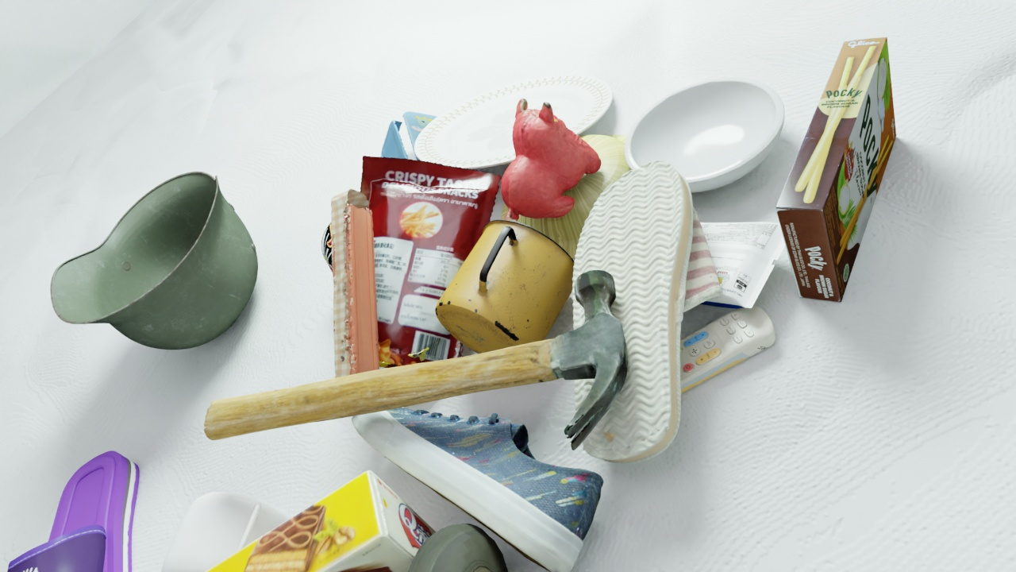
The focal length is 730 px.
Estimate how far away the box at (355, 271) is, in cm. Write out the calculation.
Edges: (352, 190), (357, 373)
Actual size across the line of sight ≈ 16.2 cm
Size in the image = sqrt((357 - 352)^2 + (373 - 190)^2) = 183 px
Distance = focal length * actual size / size in the image = 730 * 16.2 / 183 = 64.6 cm
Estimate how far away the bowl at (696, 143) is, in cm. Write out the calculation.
Edges: (630, 136), (778, 136)
Actual size across the line of sight ≈ 14.2 cm
Size in the image = 778 - 630 = 148 px
Distance = focal length * actual size / size in the image = 730 * 14.2 / 148 = 70.0 cm
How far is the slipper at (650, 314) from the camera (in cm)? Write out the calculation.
Edges: (640, 166), (617, 461)
Actual size across the line of sight ≈ 23.3 cm
Size in the image = sqrt((640 - 617)^2 + (461 - 166)^2) = 296 px
Distance = focal length * actual size / size in the image = 730 * 23.3 / 296 = 57.5 cm
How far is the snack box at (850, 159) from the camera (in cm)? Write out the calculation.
Edges: (887, 39), (802, 296)
Actual size across the line of sight ≈ 21.1 cm
Size in the image = sqrt((887 - 802)^2 + (296 - 39)^2) = 271 px
Distance = focal length * actual size / size in the image = 730 * 21.1 / 271 = 56.8 cm
